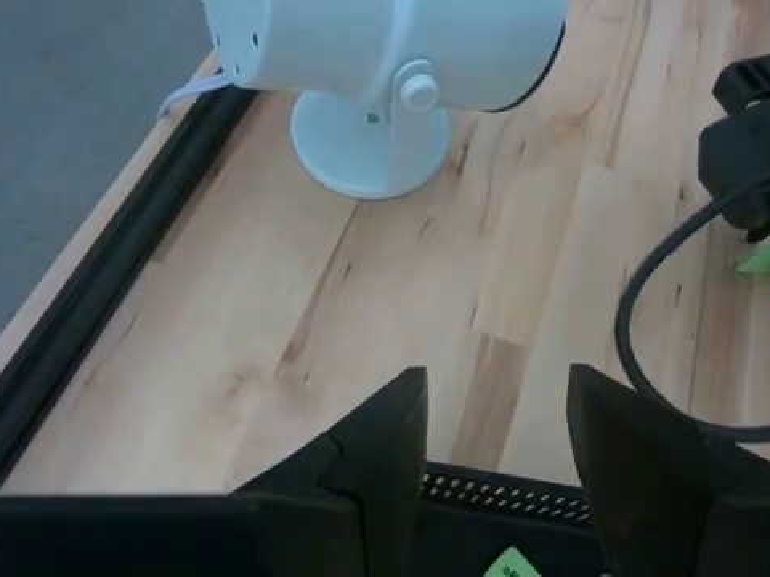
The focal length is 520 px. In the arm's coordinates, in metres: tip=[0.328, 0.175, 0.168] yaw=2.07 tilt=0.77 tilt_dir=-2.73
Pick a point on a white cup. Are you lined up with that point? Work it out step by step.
White cup: pixel (380, 72)
Where the gripper would land, going straight down: (451, 462)
Error right in the image ≈ -0.037 m
Error up in the image ≈ 0.150 m
Image right, in the arm's axes = (cos(yaw), sin(yaw)) = (cos(2.07), sin(2.07)) = (-0.479, 0.878)
Image up, in the arm's axes = (-sin(yaw), cos(yaw)) = (-0.878, -0.479)
Move = error right × image right + error up × image up = -0.037 × (-0.479, 0.878) + 0.150 × (-0.878, -0.479) = (-0.114, -0.104) m
Target = tip + move = (0.328, 0.175) + (-0.114, -0.104) = (0.214, 0.071) m
Length of the move = √((-0.114)² + (-0.104)²) = 0.154 m
Lined up (within 0.02 m)? 0.154 ≥ 0.02, so no
